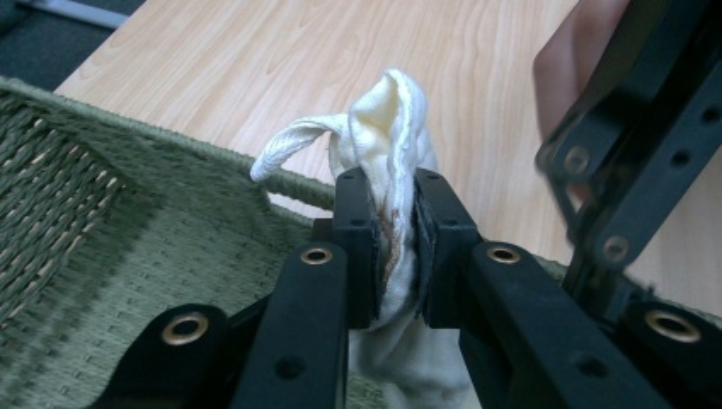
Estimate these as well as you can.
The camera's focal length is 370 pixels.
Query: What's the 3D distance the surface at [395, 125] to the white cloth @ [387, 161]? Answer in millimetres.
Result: My estimate is 12 millimetres.
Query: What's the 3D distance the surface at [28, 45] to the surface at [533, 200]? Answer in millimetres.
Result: My estimate is 1811 millimetres.
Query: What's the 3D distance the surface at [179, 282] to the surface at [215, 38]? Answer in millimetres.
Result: My estimate is 265 millimetres.
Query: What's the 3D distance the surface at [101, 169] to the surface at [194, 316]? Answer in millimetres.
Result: My estimate is 259 millimetres.
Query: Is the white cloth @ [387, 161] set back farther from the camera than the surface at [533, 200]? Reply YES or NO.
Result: NO
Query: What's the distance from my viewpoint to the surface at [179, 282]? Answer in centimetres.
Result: The surface at [179, 282] sits about 25.9 centimetres away.
